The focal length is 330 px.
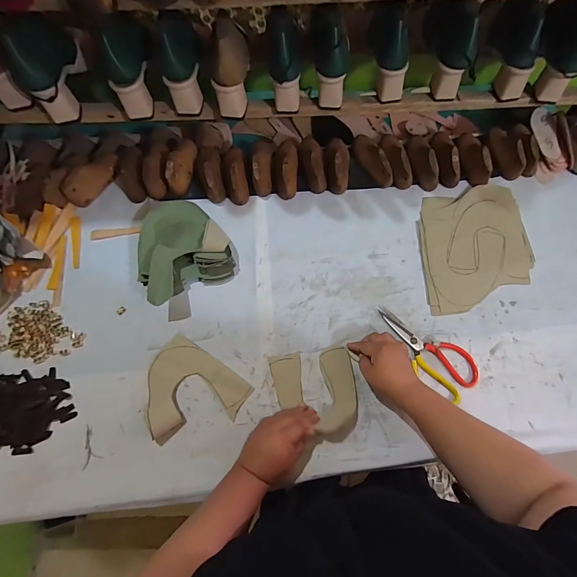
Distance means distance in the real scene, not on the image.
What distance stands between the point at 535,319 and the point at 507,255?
13.7 cm

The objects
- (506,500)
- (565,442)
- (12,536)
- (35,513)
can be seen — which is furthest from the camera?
(12,536)

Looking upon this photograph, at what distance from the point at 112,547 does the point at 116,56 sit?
1541mm

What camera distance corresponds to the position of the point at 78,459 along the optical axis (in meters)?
0.588

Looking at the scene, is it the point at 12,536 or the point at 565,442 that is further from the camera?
the point at 12,536

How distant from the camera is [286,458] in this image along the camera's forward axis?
0.480 m

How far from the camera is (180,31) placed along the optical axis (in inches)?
25.58

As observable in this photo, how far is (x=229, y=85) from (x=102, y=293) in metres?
0.454

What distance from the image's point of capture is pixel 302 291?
66.1 cm

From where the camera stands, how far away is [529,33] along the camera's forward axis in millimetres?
565

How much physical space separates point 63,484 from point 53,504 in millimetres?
38

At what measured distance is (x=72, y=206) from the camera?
0.782 m

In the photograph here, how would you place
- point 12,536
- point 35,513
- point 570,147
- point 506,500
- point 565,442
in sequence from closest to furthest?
point 506,500 < point 565,442 < point 35,513 < point 570,147 < point 12,536

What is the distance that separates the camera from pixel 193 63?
0.662 m

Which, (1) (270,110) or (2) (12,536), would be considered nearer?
(1) (270,110)

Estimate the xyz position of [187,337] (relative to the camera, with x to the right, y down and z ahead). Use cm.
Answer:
(-18.5, 9.6, 65.5)

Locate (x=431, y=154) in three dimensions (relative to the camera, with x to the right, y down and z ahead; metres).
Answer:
(0.297, -0.270, 0.675)

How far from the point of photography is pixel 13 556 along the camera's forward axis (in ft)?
4.123

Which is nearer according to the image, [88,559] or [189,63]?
[189,63]

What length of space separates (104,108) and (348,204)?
51.4 centimetres

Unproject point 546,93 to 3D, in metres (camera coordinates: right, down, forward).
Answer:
(0.507, -0.379, 0.627)

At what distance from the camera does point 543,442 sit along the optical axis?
0.503 m

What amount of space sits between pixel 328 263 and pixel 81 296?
0.491 metres
